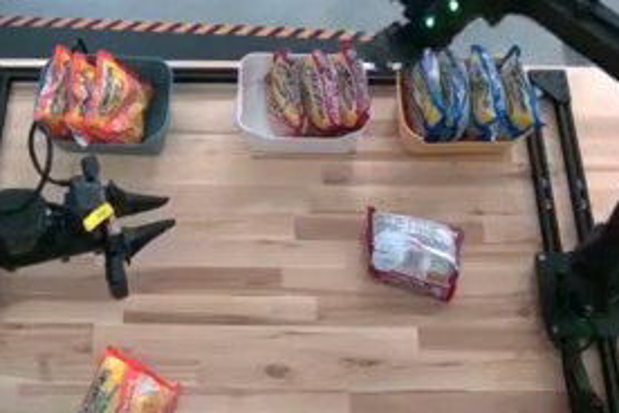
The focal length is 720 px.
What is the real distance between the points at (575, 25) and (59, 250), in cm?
61.4
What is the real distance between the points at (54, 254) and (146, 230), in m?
0.114
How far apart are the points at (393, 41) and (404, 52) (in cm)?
1.9
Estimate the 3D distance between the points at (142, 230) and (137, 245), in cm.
2.7
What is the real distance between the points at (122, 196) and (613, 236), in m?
0.600
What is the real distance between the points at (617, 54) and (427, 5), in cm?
23.0
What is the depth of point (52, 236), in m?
0.851
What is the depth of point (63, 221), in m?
0.860
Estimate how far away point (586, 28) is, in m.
0.683
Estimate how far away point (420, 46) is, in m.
0.886
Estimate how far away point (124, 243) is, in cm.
86.4
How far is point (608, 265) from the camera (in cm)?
88.8
